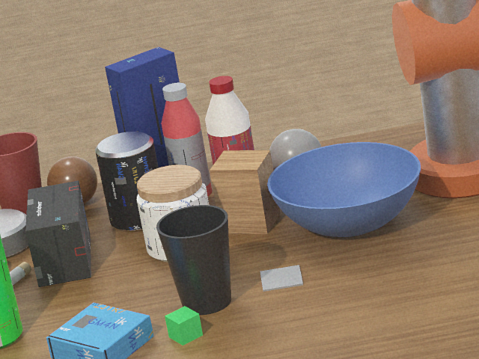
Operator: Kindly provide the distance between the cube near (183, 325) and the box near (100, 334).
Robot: The estimated distance from the box near (100, 334) to the cube near (183, 325) is 0.09 m.
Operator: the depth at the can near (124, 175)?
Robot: In this image, the depth of the can near (124, 175) is roughly 1.91 m.
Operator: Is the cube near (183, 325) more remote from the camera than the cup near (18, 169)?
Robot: no
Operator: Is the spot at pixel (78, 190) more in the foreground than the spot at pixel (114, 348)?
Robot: no
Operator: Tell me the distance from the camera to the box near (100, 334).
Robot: The box near (100, 334) sits 1.66 m from the camera.
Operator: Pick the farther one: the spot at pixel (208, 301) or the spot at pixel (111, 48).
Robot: Between the spot at pixel (208, 301) and the spot at pixel (111, 48), the greater distance from the camera belongs to the spot at pixel (111, 48).
